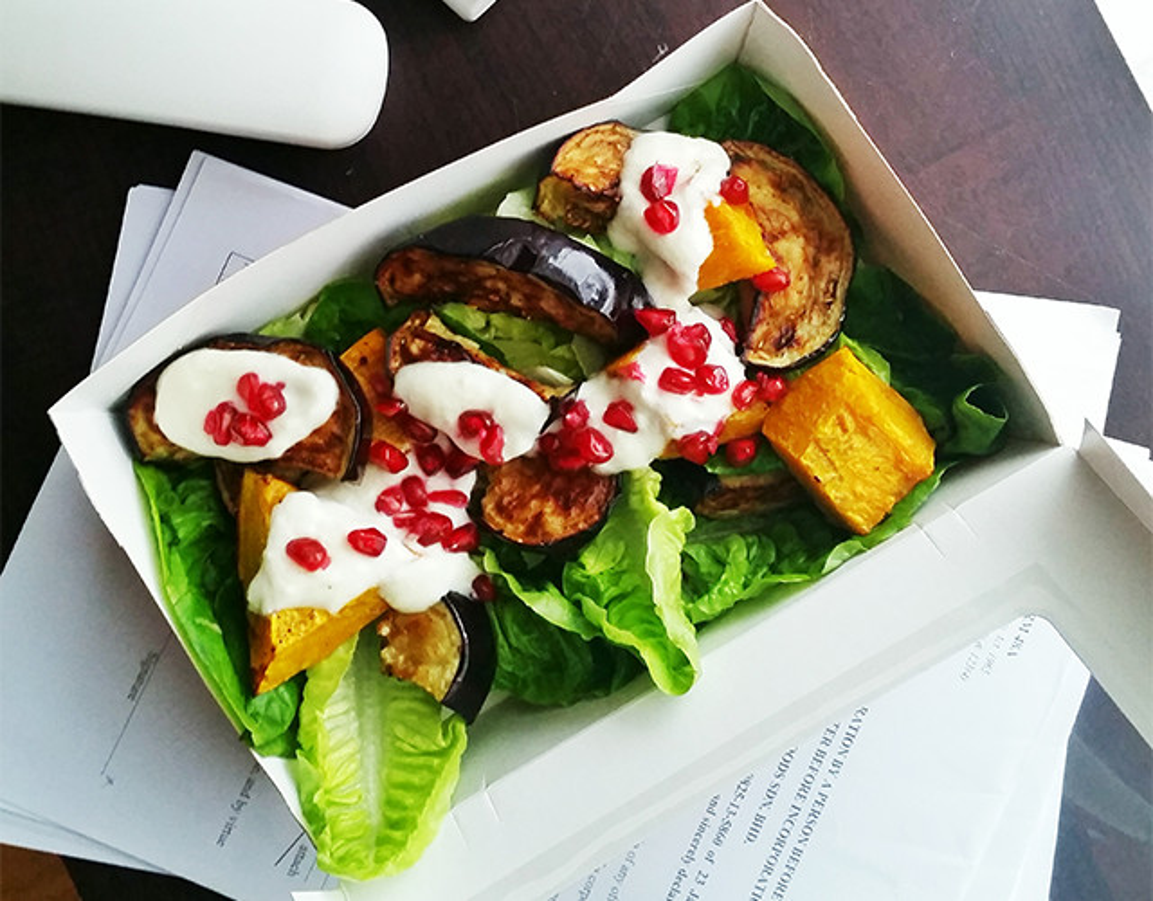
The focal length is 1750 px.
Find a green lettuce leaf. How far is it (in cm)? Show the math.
Pixel: (211, 600)
Endpoints: (164, 467), (269, 752)
Apparent size = √((269 − 164)² + (752 − 467)²) = 304 px
Real size ≈ 7.3 cm
Depth = focal length × real size / apparent size = 1750 × 7.3 / 304 = 42.0 cm
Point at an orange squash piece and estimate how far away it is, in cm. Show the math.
Pixel: (289, 624)
Endpoints: (245, 469), (310, 665)
Apparent size = √((310 − 245)² + (665 − 469)²) = 206 px
Real size ≈ 4.9 cm
Depth = focal length × real size / apparent size = 1750 × 4.9 / 206 = 41.6 cm
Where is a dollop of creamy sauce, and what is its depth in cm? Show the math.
Pixel: (361, 568)
Endpoints: (249, 584), (467, 516)
Apparent size = √((467 − 249)² + (584 − 516)²) = 228 px
Real size ≈ 5.5 cm
Depth = focal length × real size / apparent size = 1750 × 5.5 / 228 = 42.2 cm
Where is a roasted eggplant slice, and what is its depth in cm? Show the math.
Pixel: (517, 274)
Endpoints: (388, 256), (651, 300)
Apparent size = √((651 − 388)² + (300 − 256)²) = 267 px
Real size ≈ 6.4 cm
Depth = focal length × real size / apparent size = 1750 × 6.4 / 267 = 41.9 cm
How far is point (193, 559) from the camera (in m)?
0.43
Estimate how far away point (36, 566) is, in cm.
45.8
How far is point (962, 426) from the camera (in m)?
0.43
